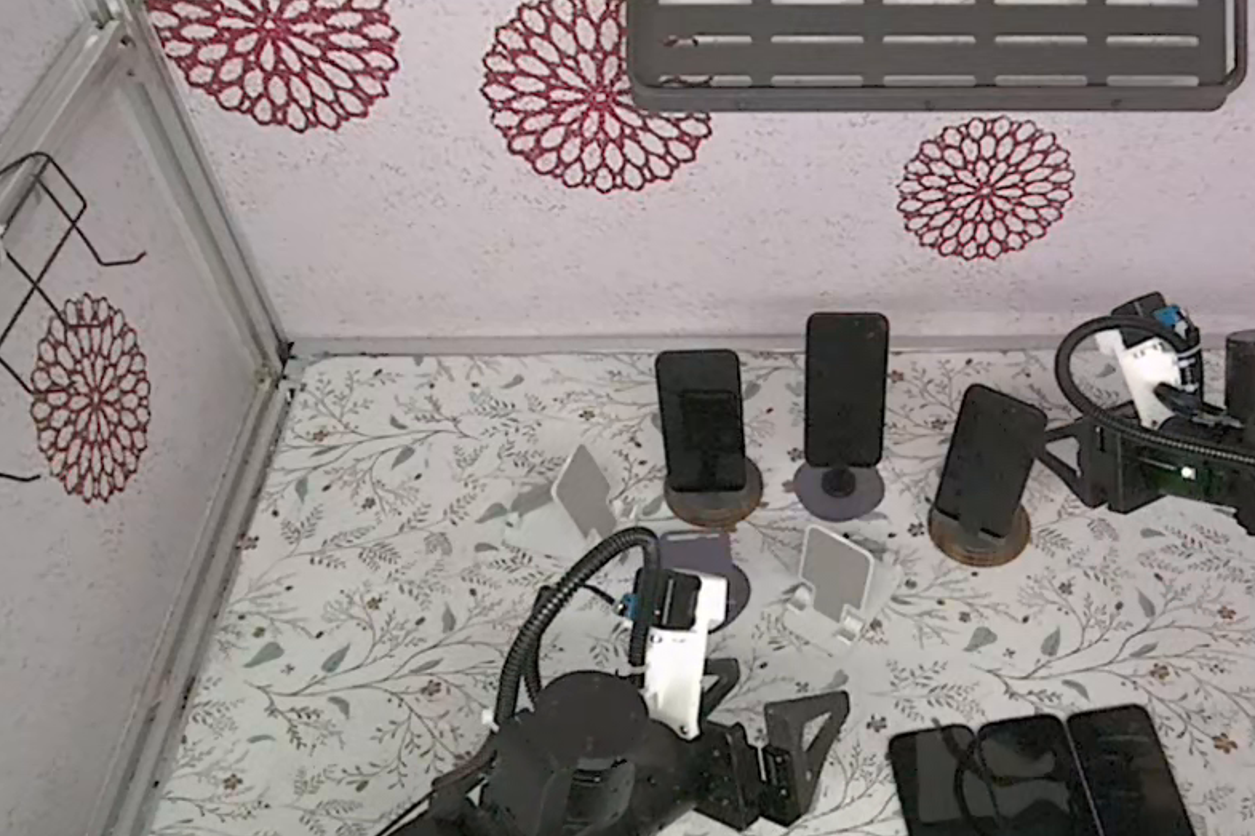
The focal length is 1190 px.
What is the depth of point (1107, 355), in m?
0.85
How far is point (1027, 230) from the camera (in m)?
1.19
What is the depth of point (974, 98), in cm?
95.4
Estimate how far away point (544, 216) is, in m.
1.16
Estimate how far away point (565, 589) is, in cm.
55.1
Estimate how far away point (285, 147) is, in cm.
109.4
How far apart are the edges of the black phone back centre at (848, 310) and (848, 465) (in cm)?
14.2
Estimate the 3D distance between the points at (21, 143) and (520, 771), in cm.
64.6
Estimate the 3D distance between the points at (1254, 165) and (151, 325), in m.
1.03
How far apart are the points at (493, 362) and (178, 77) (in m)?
0.38
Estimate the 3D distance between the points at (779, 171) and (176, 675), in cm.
70.5
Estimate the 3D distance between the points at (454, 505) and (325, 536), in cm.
11.8
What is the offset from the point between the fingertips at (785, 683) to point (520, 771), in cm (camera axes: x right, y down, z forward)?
-12.4, 0.2, -20.4
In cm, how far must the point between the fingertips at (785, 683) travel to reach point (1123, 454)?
28.4
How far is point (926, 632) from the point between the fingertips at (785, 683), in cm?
28.9
